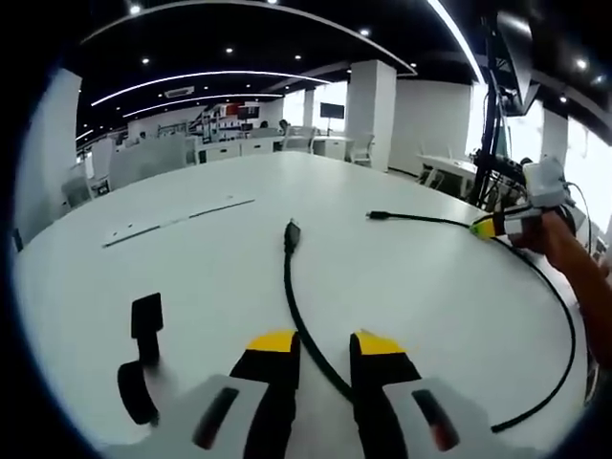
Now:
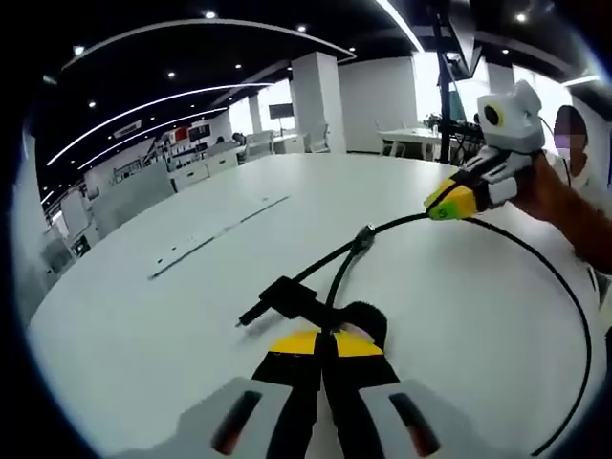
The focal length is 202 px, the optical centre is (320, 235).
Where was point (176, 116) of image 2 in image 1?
[230, 91]
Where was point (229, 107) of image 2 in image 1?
[284, 95]
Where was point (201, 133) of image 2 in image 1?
[249, 113]
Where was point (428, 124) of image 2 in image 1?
[473, 159]
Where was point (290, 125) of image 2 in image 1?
[338, 127]
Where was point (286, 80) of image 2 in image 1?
[345, 82]
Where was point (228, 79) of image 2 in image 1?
[286, 68]
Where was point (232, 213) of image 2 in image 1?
[194, 205]
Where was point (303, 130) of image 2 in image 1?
[350, 135]
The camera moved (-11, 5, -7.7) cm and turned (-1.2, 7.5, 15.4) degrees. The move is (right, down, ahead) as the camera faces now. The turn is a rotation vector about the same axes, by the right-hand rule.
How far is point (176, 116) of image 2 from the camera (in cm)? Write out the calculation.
In image 1: (230, 91)
Lens distortion: too large to triangulate
Depth ≈ 450.6 cm
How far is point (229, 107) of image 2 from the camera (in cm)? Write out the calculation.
In image 1: (284, 95)
Lens distortion: too large to triangulate
Depth ≈ 592.0 cm
